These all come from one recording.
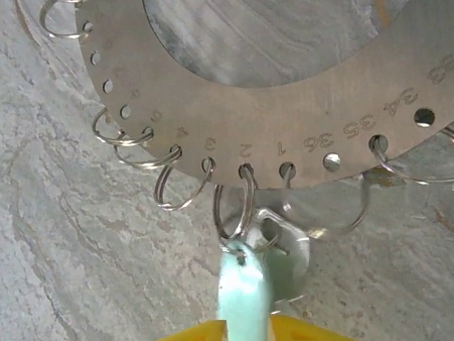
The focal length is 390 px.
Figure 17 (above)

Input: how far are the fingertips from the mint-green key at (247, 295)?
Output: 1.1 centimeters.
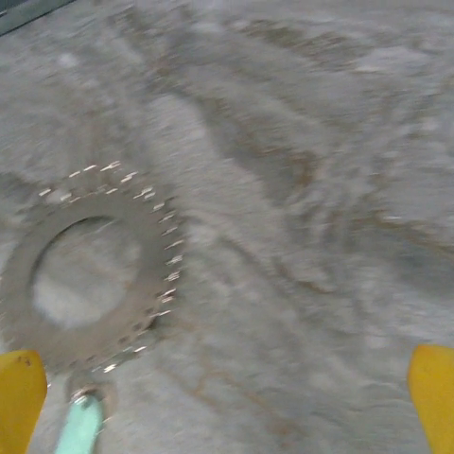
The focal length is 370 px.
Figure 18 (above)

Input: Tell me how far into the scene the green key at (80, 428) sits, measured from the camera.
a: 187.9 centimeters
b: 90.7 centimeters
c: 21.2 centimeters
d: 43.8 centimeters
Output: c
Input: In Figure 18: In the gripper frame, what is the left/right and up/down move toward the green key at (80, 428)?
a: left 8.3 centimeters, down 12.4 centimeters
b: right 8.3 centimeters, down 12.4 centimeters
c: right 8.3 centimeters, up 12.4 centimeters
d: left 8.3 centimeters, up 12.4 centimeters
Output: a
